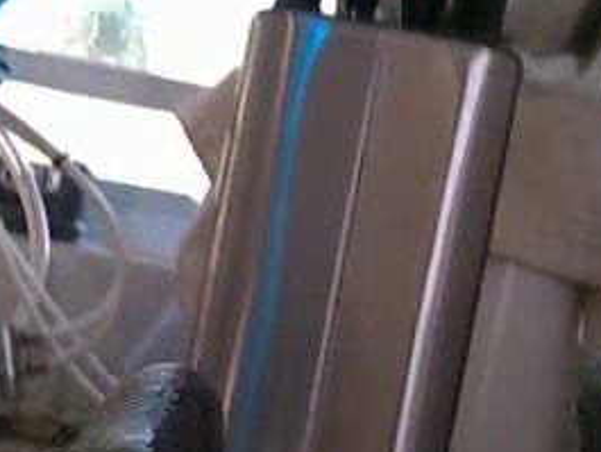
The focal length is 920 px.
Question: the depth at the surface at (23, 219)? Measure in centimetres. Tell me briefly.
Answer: Somewhere near 65.5 centimetres.

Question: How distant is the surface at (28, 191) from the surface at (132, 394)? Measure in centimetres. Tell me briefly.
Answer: Around 58.5 centimetres, point to point.

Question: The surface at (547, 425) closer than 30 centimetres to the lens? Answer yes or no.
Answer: no

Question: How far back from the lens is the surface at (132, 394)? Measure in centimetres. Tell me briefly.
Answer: Depth: 8.5 centimetres.

